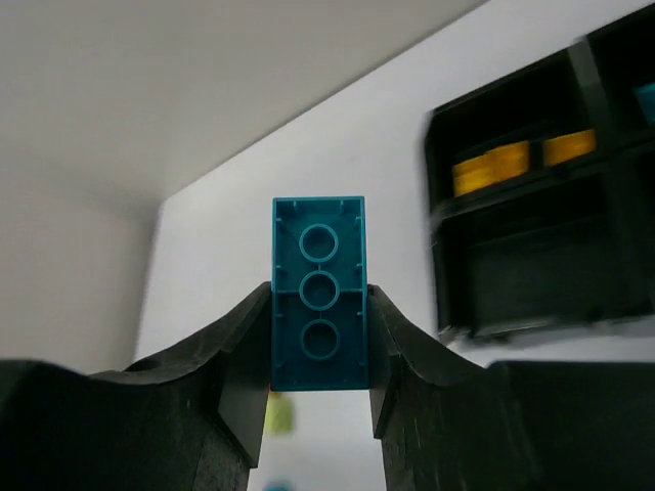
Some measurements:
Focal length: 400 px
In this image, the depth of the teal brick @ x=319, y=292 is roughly 13.3 centimeters.
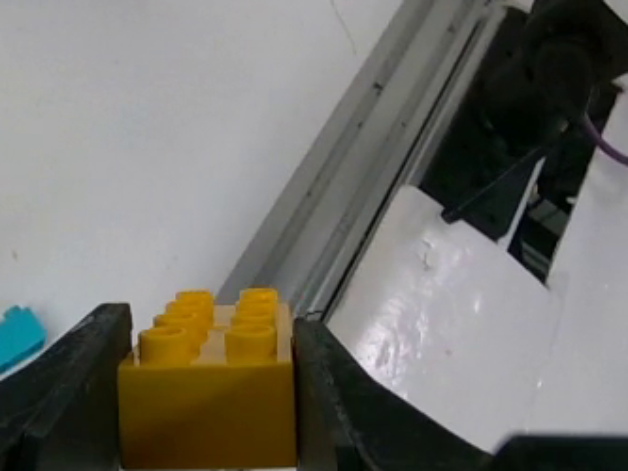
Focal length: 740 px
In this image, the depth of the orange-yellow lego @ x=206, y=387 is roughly 12.9 centimeters.
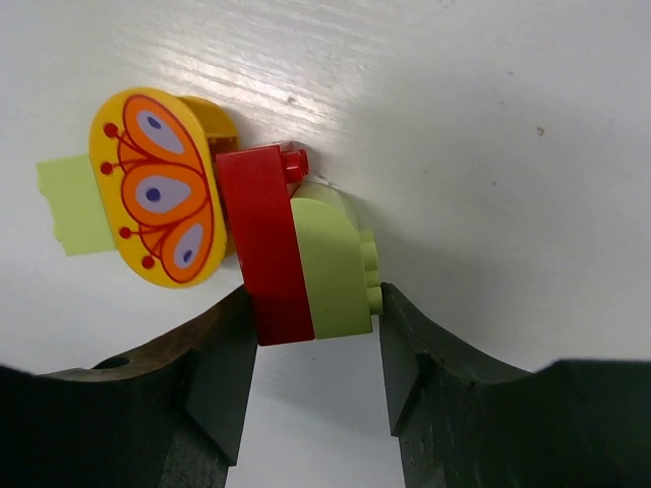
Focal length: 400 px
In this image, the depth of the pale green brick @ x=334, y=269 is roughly 12.3 centimeters.
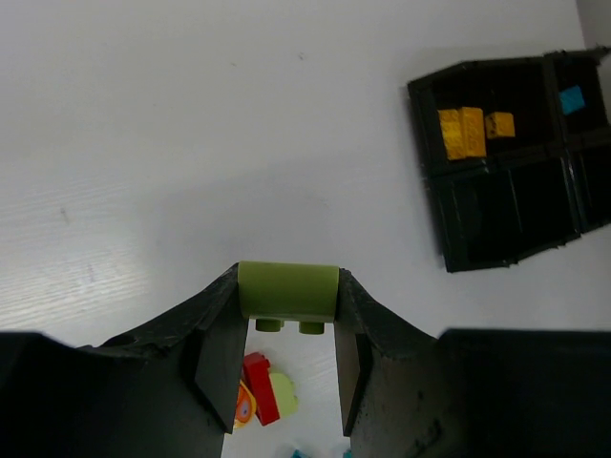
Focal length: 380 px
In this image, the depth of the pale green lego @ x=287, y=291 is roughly 13.0 centimeters.
